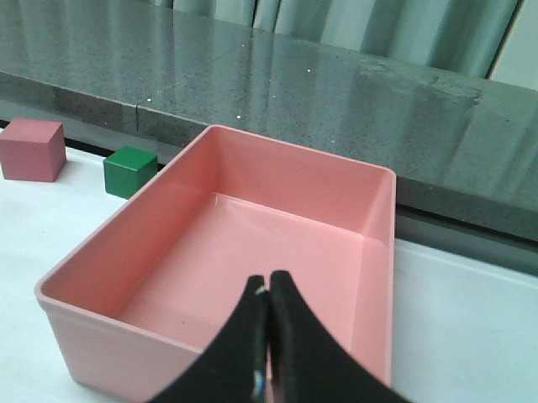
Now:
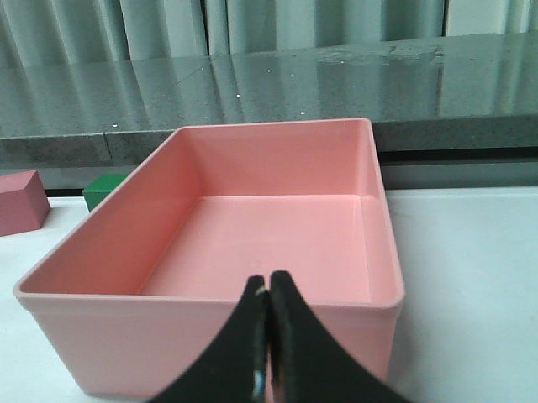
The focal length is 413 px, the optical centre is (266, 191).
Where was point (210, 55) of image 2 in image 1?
[253, 29]
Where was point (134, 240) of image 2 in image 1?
[145, 237]
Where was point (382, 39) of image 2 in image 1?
[428, 63]
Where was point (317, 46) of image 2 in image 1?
[362, 51]
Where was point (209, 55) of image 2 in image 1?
[252, 28]
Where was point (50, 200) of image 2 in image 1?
[67, 151]
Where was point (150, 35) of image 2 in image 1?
out of view
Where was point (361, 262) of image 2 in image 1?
[348, 312]
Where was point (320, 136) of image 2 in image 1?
[344, 173]
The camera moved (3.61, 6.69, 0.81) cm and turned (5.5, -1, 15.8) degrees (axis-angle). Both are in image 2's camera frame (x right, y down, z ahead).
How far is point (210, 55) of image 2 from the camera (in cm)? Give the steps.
Same point in image 1: (253, 29)
Lens distortion: small
Without the rotation = (253, 29) rotated by (-5.5, 1, -15.8) degrees = (224, 81)
Disparity in y = 81 - 55 = 26 px
Pixels from centre = 81 - 191 = -110 px
Depth = (focal length * move down - pixels from centre * move ahead) / disparity = (413 * 6.69 - (-110) * 0.81) / 26 = (2762.97 - (-89.1)) / 26 = 2852.07 / 26 = 109.7 cm
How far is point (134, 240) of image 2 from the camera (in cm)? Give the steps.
Same point in image 1: (145, 237)
Lens distortion: small
Without the rotation = (145, 237) rotated by (-5.5, 1, -15.8) degrees = (173, 308)
Disparity in y = 308 - 240 = 68 px
Pixels from centre = 308 - 191 = 117 px
Depth = (focal length * move down - pixels from centre * move ahead) / disparity = (413 * 6.69 - 117 * 0.81) / 68 = (2762.97 - 94.77) / 68 = 2668.2 / 68 = 39.2 cm
